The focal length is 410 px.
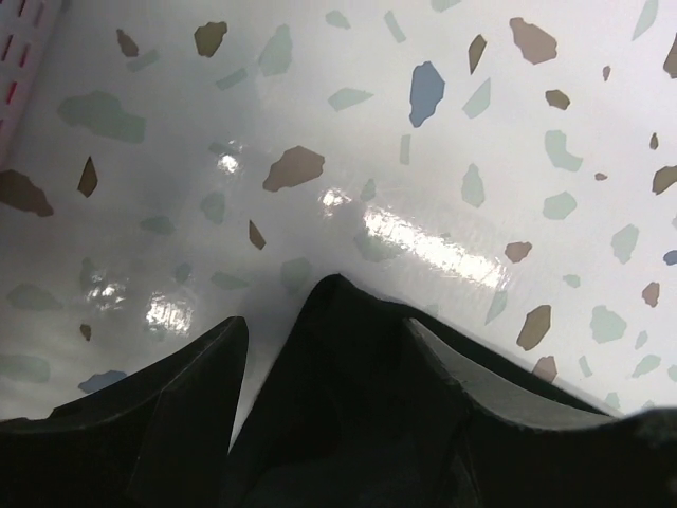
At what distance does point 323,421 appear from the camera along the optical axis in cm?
16.4

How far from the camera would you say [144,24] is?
0.423ft

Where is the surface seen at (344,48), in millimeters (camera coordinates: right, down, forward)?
(0, -71, 138)

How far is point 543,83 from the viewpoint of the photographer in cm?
15.0

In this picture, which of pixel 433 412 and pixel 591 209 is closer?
pixel 433 412

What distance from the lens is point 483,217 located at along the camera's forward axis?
0.157 metres

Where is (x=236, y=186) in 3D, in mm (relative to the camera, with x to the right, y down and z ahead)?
(-38, -24, 143)

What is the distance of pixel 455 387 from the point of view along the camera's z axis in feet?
0.280

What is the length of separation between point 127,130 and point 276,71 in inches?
2.08

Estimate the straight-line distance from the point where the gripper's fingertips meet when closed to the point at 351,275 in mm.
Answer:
21

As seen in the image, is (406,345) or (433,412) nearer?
(433,412)

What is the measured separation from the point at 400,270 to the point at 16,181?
13.4 cm

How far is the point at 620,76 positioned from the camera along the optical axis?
154mm

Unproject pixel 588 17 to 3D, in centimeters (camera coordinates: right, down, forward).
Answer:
(8.8, -8.7, 14.8)

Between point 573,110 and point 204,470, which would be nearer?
point 204,470

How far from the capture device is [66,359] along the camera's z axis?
0.146 meters

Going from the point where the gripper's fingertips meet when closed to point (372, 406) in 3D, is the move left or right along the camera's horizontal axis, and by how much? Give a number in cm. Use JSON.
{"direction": "right", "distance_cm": 1.9}

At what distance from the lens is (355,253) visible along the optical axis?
0.153m

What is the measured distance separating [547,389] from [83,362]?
184mm

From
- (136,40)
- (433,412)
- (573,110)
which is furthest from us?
(573,110)

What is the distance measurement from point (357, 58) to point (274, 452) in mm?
151

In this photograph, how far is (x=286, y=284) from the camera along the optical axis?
15.2 centimetres

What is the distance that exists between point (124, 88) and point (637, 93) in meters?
0.185

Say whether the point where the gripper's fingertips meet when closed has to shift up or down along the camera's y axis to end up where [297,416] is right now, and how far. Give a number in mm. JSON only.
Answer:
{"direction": "down", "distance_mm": 38}

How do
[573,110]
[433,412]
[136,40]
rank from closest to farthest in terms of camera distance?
[433,412], [136,40], [573,110]

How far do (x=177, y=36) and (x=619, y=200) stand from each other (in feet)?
0.571

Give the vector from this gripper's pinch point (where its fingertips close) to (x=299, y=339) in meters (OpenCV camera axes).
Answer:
(-0.009, 0.006, 0.007)
